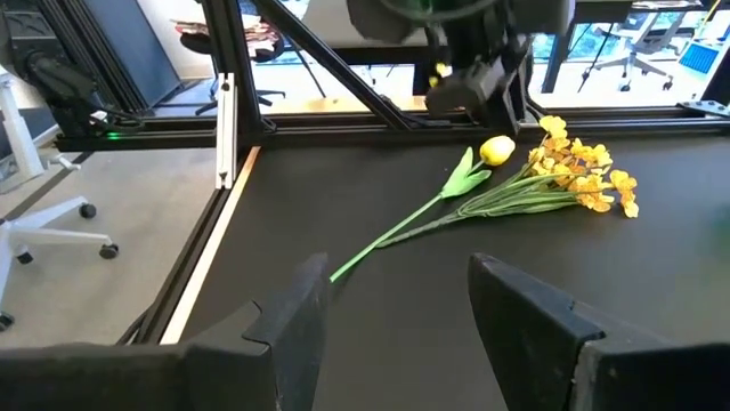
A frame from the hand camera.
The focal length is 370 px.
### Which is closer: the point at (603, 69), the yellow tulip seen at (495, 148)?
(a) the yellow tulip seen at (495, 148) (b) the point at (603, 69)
a

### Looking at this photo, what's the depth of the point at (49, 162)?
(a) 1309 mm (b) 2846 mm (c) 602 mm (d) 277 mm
a

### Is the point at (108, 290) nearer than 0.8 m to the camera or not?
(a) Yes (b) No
b

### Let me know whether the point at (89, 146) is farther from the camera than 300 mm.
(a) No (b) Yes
b

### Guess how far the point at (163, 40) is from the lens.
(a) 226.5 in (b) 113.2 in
b

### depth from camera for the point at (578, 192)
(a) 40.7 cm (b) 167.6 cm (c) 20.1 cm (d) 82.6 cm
a

